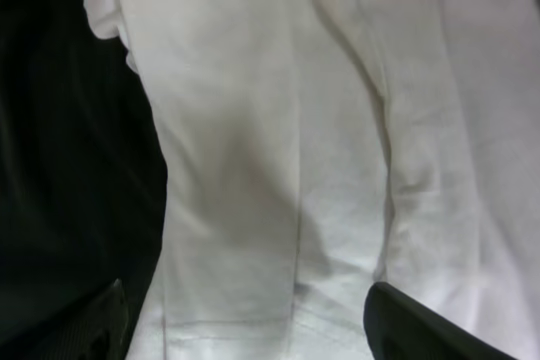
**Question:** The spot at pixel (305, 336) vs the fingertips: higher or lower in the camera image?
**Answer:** lower

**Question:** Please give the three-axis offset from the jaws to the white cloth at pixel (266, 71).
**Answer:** right: 9 mm, then up: 56 mm, then forward: 70 mm

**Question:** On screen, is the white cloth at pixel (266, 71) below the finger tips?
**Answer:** no

